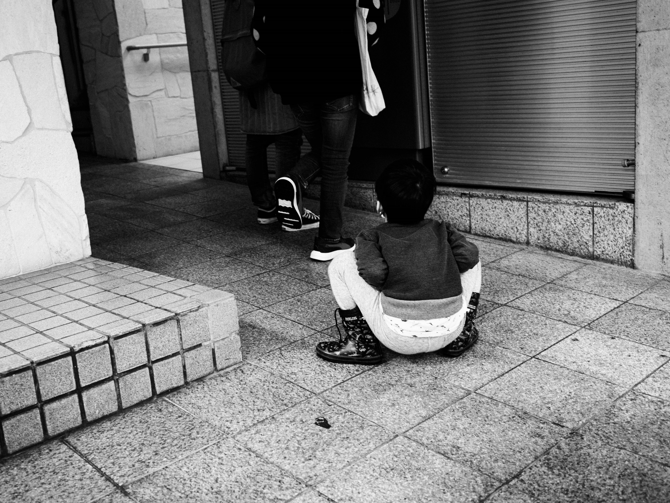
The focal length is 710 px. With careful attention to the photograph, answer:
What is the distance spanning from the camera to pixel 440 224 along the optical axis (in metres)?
3.05

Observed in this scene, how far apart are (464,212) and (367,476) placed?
3028mm

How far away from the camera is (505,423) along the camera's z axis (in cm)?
262

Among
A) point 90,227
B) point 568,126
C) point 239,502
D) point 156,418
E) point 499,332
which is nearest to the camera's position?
point 239,502

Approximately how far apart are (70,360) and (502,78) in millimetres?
3307

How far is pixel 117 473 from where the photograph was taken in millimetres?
2402

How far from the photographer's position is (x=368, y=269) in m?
2.92

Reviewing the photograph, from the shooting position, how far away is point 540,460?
2.38m

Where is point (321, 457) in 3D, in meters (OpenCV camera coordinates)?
(-0.05, 0.71, 2.44)

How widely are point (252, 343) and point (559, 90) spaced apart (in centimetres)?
250

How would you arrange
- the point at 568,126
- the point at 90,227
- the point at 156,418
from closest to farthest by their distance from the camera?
the point at 156,418
the point at 568,126
the point at 90,227

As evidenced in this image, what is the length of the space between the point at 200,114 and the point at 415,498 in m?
5.77

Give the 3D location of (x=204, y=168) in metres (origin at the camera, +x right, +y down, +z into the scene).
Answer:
(-1.39, -0.88, 7.51)

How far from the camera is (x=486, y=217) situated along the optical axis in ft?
16.1

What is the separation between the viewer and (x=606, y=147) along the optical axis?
427 centimetres

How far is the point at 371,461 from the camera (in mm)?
2406

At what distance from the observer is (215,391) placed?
9.68ft

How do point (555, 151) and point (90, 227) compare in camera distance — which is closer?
point (555, 151)

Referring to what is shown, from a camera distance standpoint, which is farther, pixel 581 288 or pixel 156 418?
pixel 581 288

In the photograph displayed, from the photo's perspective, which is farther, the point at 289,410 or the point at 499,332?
the point at 499,332

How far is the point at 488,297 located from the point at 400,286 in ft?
3.78

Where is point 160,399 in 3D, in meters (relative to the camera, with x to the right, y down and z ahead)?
(-0.72, 0.61, 2.90)

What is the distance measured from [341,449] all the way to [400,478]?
0.27 meters
